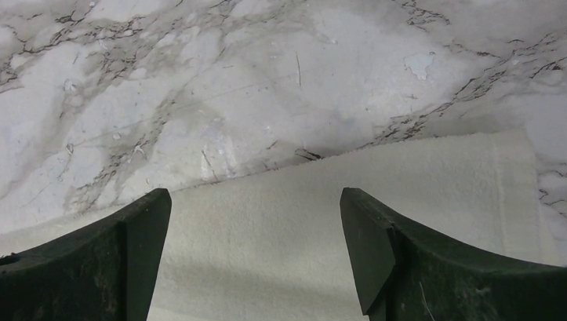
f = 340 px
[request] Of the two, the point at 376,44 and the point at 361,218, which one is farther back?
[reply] The point at 376,44
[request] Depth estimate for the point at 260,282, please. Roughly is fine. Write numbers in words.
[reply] Nine inches
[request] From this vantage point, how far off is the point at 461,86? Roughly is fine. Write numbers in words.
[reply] Seven inches
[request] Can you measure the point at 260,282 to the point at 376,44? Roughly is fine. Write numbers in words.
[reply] Six inches
